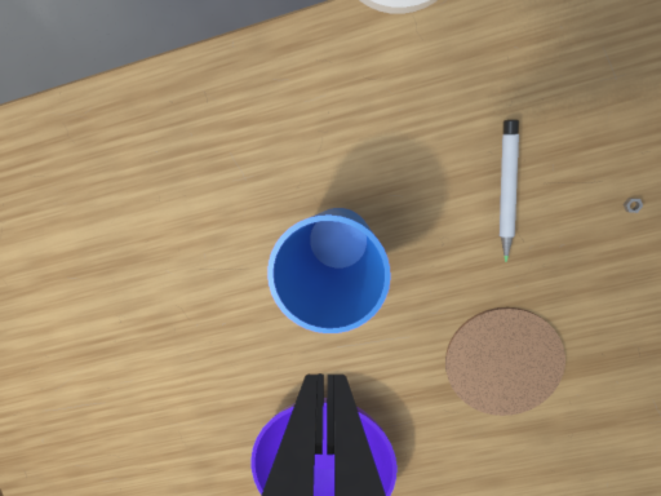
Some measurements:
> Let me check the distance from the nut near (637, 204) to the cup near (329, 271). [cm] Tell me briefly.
That's roughly 21.9 cm.
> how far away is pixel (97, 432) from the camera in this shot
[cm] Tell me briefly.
About 41.4 cm from the camera.
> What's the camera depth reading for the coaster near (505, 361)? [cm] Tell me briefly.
Approximately 36.6 cm.
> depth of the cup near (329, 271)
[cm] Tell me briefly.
Somewhere near 35.1 cm.
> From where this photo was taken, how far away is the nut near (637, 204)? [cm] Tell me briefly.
It's roughly 33.5 cm from the lens.
